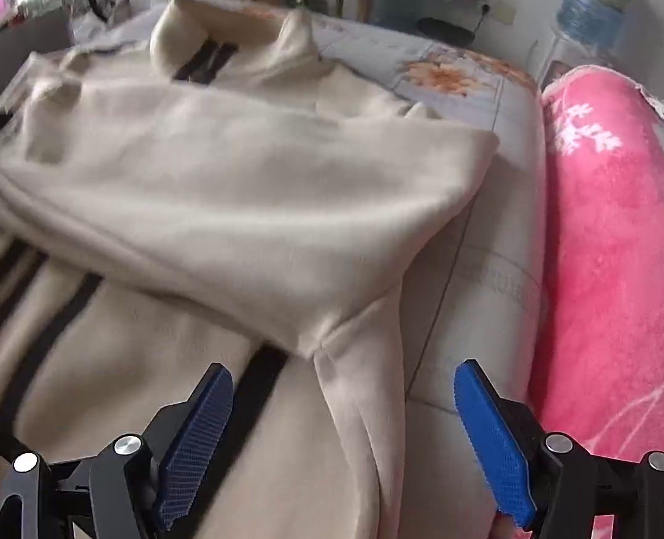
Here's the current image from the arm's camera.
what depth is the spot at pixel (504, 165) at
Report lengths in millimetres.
about 248 millimetres
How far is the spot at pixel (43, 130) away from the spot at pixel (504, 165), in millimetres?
about 358 millimetres
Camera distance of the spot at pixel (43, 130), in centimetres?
about 21.9 centimetres
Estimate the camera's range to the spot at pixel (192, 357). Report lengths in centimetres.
about 15.5 centimetres
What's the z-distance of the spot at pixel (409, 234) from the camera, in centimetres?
about 18.2 centimetres
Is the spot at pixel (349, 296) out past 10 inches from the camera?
no
